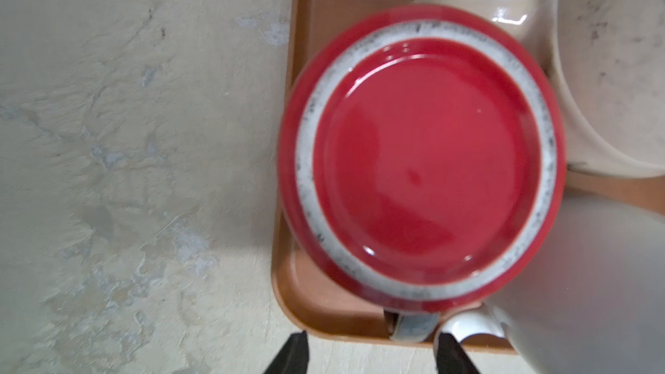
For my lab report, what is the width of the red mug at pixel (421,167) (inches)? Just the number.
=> 3
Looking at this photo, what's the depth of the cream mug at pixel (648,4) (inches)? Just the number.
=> 3
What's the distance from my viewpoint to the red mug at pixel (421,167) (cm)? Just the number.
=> 8
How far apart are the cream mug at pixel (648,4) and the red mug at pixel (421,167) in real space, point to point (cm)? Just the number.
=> 8
